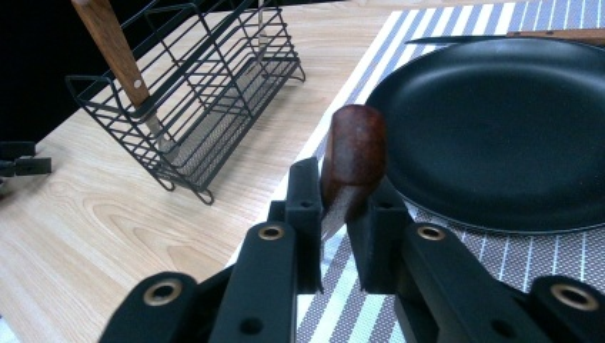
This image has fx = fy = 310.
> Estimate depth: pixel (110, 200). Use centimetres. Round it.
37
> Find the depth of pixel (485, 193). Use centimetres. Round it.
23
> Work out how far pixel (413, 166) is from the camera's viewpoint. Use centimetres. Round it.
26
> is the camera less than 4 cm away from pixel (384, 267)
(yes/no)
No.
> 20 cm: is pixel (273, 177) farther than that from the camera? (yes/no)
Yes.
